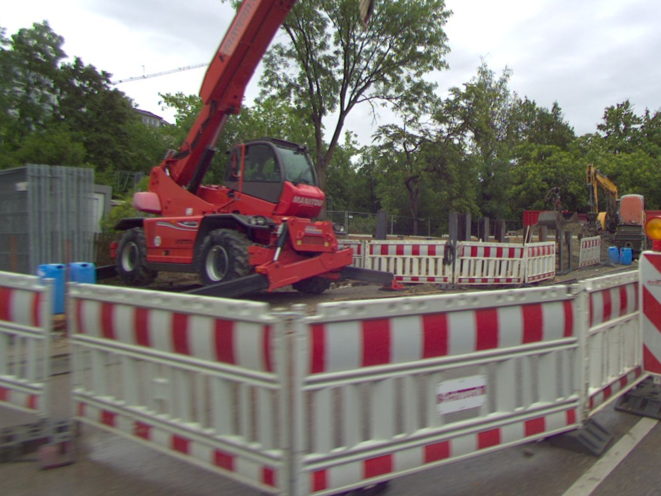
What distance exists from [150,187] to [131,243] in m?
1.84

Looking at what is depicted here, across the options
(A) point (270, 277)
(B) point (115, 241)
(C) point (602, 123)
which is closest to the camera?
(A) point (270, 277)

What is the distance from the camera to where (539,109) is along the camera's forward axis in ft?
153

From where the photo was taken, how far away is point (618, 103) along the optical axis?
49172 millimetres

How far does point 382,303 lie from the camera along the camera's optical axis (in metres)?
9.71

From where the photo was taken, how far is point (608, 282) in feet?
13.3

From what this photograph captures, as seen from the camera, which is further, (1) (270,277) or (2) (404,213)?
(2) (404,213)

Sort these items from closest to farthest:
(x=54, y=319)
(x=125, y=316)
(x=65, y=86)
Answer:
(x=54, y=319) → (x=125, y=316) → (x=65, y=86)

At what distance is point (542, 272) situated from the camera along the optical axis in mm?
14021

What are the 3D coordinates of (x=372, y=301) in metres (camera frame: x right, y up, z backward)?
(0.77, -0.92, -9.81)

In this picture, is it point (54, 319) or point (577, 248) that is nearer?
point (54, 319)

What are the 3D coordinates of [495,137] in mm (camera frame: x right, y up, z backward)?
(9722, 6245, -30743)

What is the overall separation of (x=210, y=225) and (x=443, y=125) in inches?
890

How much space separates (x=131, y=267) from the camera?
11.8m

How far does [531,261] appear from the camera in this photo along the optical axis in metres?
13.4

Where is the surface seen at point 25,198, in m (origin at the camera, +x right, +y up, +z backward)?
(-4.34, 0.70, -8.27)

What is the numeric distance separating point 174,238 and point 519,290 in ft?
25.7

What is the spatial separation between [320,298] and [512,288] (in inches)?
210

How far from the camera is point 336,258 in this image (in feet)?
33.5

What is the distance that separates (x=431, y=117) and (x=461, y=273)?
75.5 feet

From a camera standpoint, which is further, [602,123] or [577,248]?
[602,123]

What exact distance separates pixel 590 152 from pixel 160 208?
3787 cm

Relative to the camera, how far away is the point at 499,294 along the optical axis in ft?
42.5
